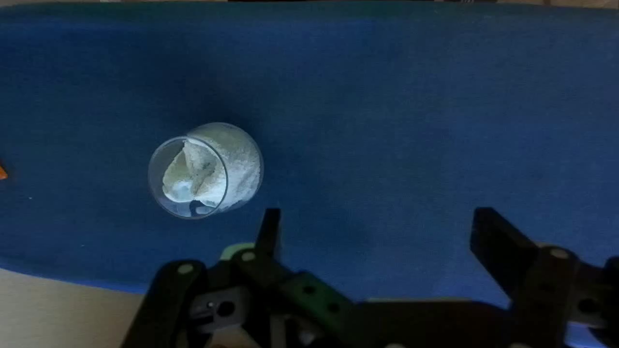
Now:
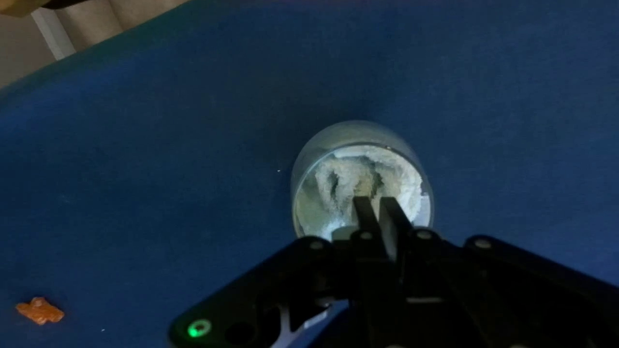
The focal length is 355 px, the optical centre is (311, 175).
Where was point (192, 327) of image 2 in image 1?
on the gripper
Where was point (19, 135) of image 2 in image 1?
[19, 41]
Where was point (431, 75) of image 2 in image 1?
[300, 116]
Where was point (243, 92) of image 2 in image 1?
[178, 76]
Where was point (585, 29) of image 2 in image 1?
[401, 127]
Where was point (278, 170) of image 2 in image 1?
hidden
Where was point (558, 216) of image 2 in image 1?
[352, 240]
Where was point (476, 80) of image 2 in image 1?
[327, 132]
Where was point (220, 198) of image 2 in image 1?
[141, 140]
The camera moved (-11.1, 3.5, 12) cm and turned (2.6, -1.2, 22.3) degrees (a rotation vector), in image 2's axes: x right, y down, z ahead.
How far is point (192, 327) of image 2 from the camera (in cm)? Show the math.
In image 1: it moves with the camera, so can't triangulate
Estimated depth ≈ 8.4 cm
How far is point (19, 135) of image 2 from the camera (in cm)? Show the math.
In image 1: (19, 41)
Lens distortion: small
Corrected for the turn = (19, 41) rotated by (-2.6, 1.2, -22.3) degrees = (9, 176)
Disparity in y = 176 - 135 = 41 px
Pixels from centre = 176 - 175 = 1 px
Depth = (focal length · move down - pixels from centre · move ahead) / disparity = (355 · 3.5 - 1 · 12) / 41 = (1242.5 - 12) / 41 = 1230.5 / 41 = 30.0 cm
